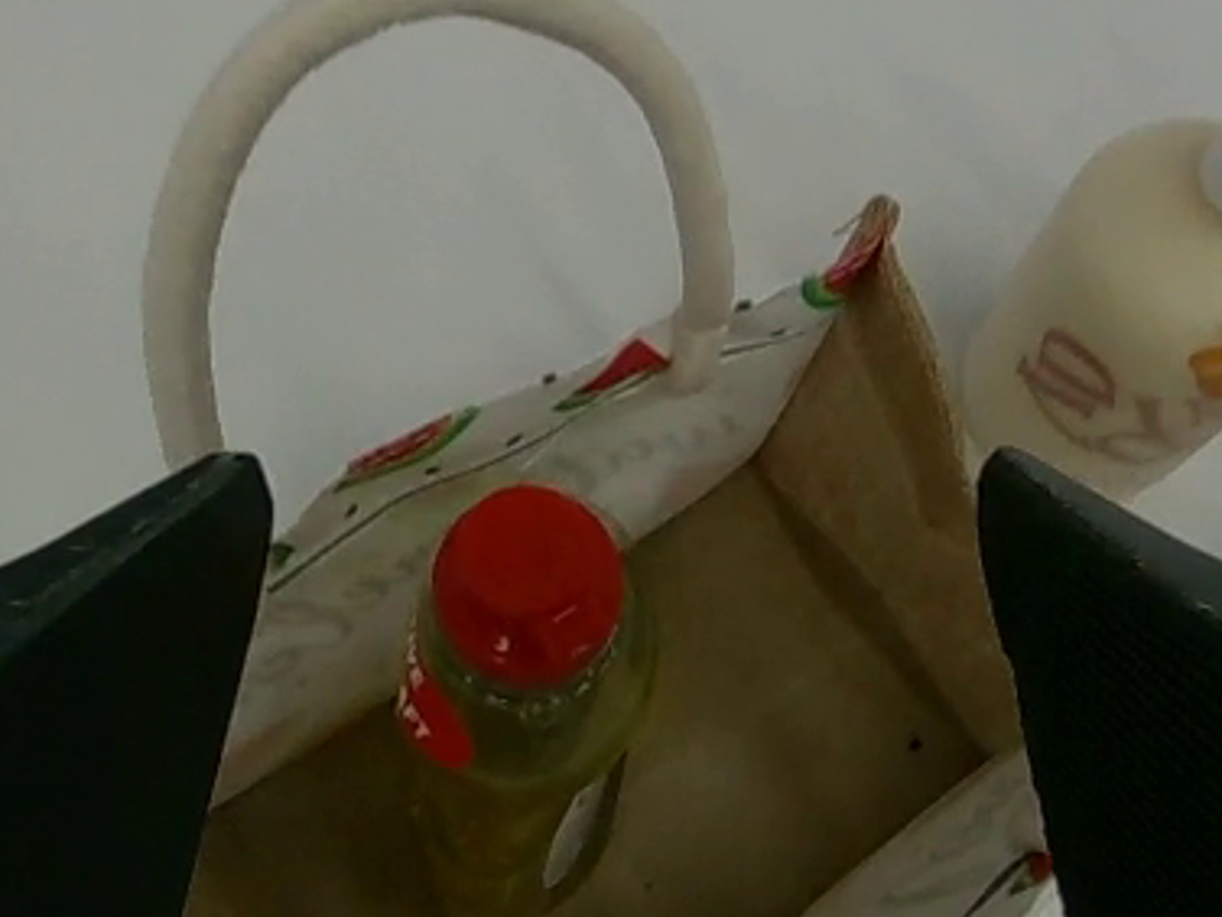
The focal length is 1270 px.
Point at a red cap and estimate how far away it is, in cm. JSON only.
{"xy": [531, 564], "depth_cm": 18.8}
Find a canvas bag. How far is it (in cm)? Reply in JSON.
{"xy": [820, 863], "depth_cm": 35.5}
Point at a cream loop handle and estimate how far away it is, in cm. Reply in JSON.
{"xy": [365, 1], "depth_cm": 17.3}
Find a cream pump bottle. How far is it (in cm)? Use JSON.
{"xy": [1187, 271], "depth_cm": 31.3}
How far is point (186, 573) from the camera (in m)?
0.123
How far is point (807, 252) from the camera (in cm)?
45.5
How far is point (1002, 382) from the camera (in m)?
0.387
